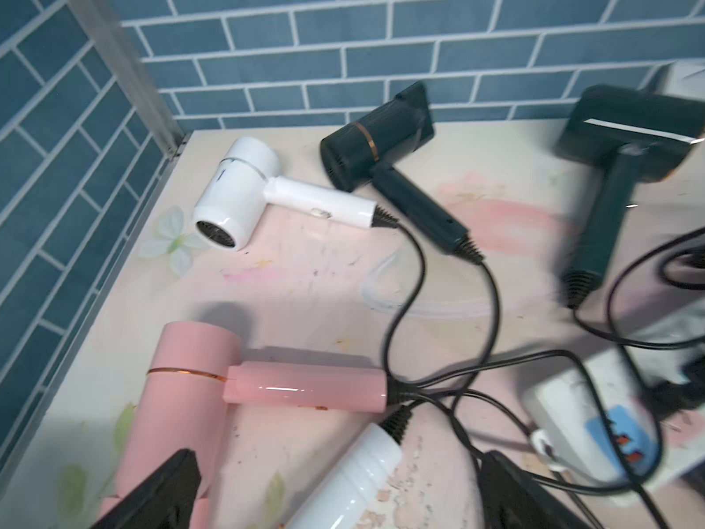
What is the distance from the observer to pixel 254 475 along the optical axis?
9.27 inches

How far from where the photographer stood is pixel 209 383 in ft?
0.755

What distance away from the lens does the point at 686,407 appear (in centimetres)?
21.3

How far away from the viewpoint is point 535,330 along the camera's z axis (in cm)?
28.8

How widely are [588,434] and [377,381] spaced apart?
0.158m

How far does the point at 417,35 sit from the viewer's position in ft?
1.286

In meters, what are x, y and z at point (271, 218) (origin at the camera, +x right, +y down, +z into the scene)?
(-0.106, -0.054, 0.381)

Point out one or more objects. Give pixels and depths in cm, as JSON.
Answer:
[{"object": "pink dryer", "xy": [196, 389], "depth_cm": 22.4}]

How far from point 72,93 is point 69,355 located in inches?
12.49

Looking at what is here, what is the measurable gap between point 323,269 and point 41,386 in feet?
1.164

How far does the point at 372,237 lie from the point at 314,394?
0.182 metres

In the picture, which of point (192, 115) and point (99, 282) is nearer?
point (99, 282)

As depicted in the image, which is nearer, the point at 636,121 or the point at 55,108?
the point at 636,121

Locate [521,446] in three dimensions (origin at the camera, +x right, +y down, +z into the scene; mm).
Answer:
(137, 139, 240)

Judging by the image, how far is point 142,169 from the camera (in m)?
0.486

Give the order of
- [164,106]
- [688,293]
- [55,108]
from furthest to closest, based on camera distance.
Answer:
[164,106], [55,108], [688,293]

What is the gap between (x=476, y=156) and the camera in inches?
16.37

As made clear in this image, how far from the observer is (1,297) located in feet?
1.002
